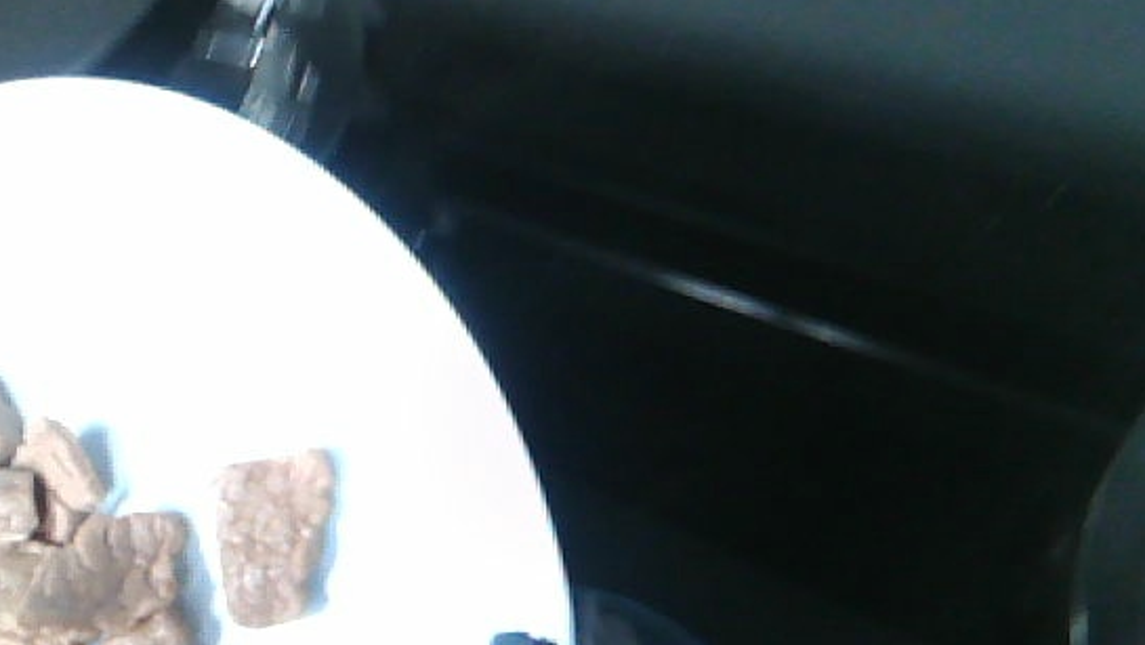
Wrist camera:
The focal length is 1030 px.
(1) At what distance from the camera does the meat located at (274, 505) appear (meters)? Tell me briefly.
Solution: Roughly 0.140 metres.
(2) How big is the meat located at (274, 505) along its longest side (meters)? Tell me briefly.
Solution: Around 0.022 metres long.
